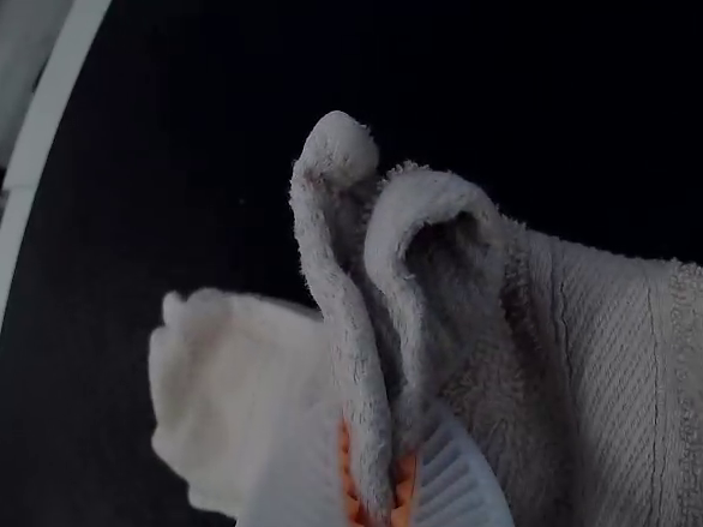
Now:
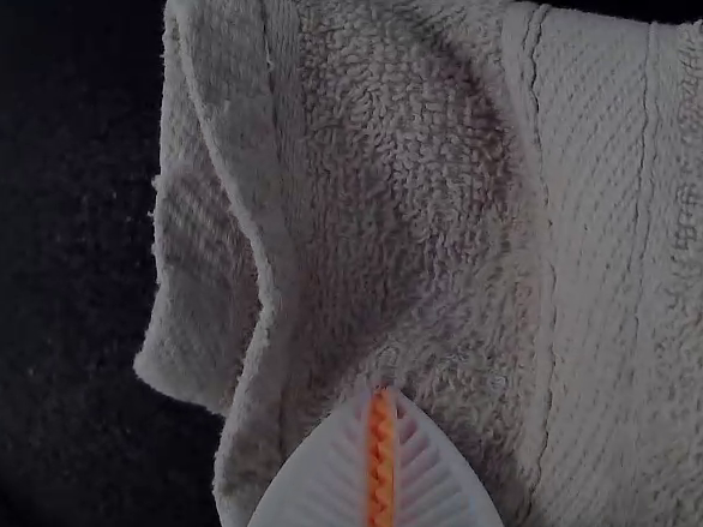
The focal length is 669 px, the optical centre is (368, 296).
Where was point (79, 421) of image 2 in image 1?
[108, 523]
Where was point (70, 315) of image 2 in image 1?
[100, 459]
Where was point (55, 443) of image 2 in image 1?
out of view
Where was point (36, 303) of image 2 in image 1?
[79, 452]
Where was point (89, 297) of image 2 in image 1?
[110, 447]
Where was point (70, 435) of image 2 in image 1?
out of view
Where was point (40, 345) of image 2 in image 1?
[83, 479]
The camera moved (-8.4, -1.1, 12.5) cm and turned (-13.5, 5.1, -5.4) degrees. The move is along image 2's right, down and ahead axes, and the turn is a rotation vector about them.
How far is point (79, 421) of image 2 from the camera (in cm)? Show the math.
Same point in image 1: (108, 523)
Lens distortion: too large to triangulate
Depth by eye ≈ 21.7 cm
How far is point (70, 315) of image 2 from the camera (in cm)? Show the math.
Same point in image 1: (100, 459)
Lens distortion: too large to triangulate
Depth by eye ≈ 22.3 cm
